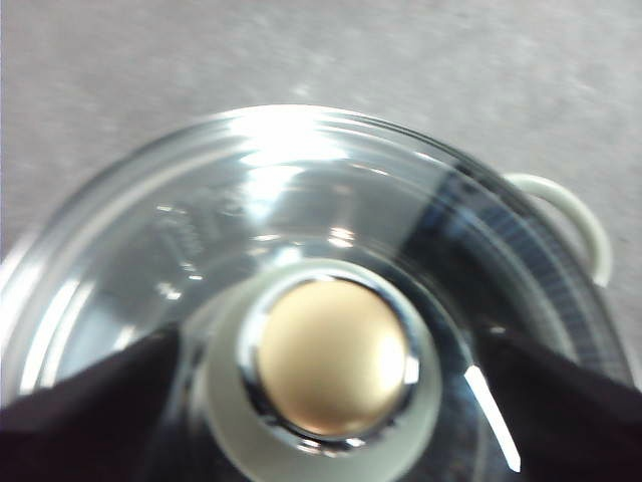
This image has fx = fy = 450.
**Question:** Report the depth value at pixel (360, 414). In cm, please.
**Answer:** 10.9 centimeters

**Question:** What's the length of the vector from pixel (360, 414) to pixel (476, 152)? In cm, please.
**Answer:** 32.0 centimeters

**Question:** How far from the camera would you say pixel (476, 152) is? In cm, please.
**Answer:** 38.4 centimeters

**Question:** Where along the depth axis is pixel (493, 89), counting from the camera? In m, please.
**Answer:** 0.413 meters

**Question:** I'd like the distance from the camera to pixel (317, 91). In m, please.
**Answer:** 0.395 meters

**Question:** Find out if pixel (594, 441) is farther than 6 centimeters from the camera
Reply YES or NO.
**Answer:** YES

